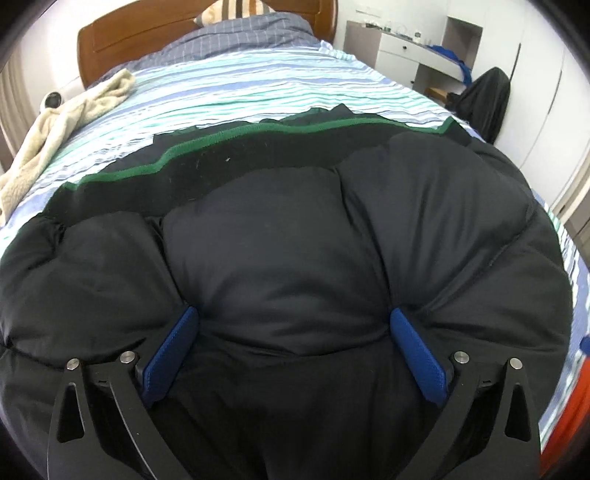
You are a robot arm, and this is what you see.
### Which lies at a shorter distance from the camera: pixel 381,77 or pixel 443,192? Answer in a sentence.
Out of pixel 381,77 and pixel 443,192, closest to the camera is pixel 443,192.

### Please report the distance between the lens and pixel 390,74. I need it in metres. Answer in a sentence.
Pixel 390,74 has a depth from the camera of 1.231 metres.

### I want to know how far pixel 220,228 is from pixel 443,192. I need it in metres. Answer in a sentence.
The distance from pixel 220,228 to pixel 443,192 is 0.116 metres.

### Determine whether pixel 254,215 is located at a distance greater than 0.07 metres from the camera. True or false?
true

